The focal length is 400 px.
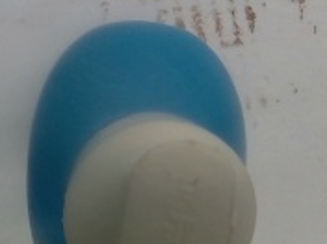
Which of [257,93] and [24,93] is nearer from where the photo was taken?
[24,93]

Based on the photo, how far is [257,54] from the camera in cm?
26.4

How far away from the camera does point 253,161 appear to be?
276 millimetres

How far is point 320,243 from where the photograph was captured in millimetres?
296

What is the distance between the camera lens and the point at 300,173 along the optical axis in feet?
0.93

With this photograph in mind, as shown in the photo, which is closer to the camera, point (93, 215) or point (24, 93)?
point (93, 215)

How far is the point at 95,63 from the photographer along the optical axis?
0.09 meters

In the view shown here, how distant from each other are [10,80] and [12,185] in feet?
0.22

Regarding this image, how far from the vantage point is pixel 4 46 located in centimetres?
23.2

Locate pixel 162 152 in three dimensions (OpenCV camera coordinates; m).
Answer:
(0.000, 0.004, 0.056)

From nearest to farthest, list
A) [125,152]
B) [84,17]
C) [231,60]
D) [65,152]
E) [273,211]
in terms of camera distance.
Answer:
1. [125,152]
2. [65,152]
3. [84,17]
4. [231,60]
5. [273,211]

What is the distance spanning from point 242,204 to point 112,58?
0.138ft

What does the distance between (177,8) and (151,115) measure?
0.19 metres

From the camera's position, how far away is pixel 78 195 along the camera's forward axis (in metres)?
0.06

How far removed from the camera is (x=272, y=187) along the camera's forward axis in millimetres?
281

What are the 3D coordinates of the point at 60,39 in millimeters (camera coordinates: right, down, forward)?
(-63, -50, 238)

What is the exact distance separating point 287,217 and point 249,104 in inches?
3.27
